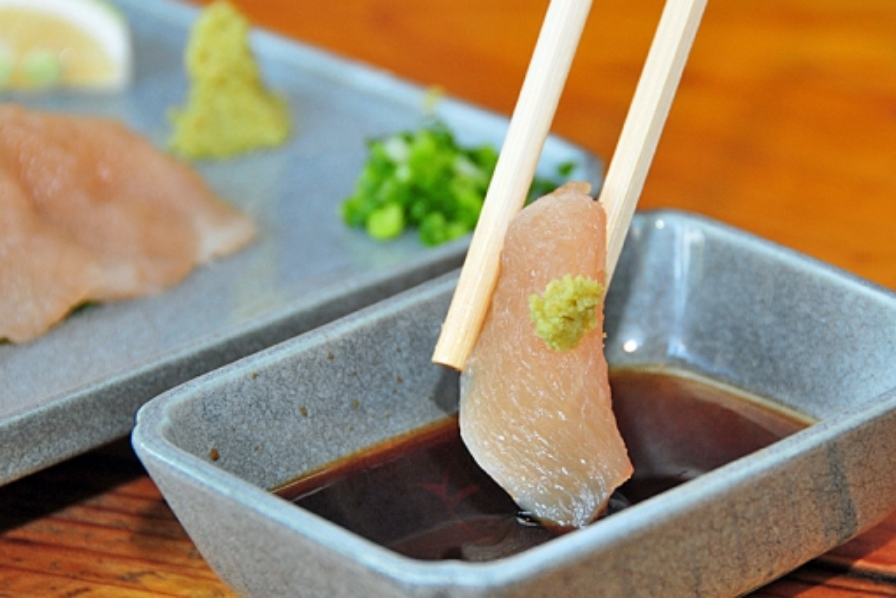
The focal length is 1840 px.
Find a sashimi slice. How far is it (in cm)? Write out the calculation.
Pixel: (538, 380)
Endpoints: (545, 197), (545, 521)
Span in the image = 521 − 197 = 324 px
Real span ≈ 4.9 cm
Distance from the camera = focal length × real span ÷ span in the image = 1840 × 4.9 ÷ 324 = 27.8 cm
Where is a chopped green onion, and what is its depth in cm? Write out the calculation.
Pixel: (427, 185)
Endpoints: (343, 201), (573, 166)
Span in the image = √((573 − 343)² + (201 − 166)²) = 233 px
Real span ≈ 4.7 cm
Distance from the camera = focal length × real span ÷ span in the image = 1840 × 4.7 ÷ 233 = 37.1 cm
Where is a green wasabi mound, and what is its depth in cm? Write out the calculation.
Pixel: (566, 310)
Endpoints: (541, 338), (592, 278)
Span in the image = √((592 − 541)² + (338 − 278)²) = 79 px
Real span ≈ 1.1 cm
Distance from the camera = focal length × real span ÷ span in the image = 1840 × 1.1 ÷ 79 = 25.6 cm
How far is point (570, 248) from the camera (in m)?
0.276
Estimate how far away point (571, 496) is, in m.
0.277
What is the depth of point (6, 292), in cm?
32.7
